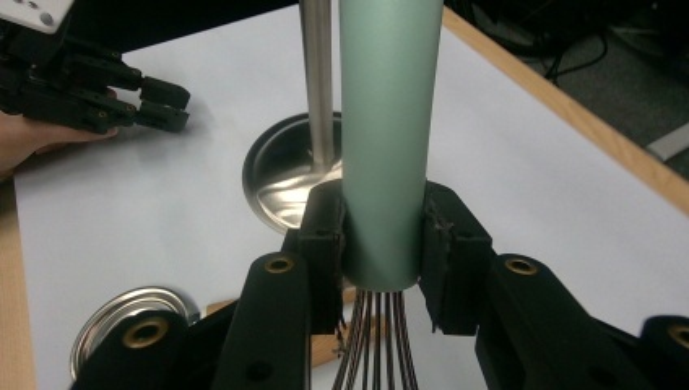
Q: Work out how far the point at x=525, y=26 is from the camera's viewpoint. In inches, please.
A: approx. 57.0 inches
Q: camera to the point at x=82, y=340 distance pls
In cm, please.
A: approx. 22.9 centimetres
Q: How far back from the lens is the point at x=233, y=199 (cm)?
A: approx. 30.9 centimetres
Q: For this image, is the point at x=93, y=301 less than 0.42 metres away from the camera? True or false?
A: true
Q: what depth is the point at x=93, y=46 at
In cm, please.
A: approx. 29.5 centimetres
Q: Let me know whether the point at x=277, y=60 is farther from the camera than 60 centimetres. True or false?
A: false
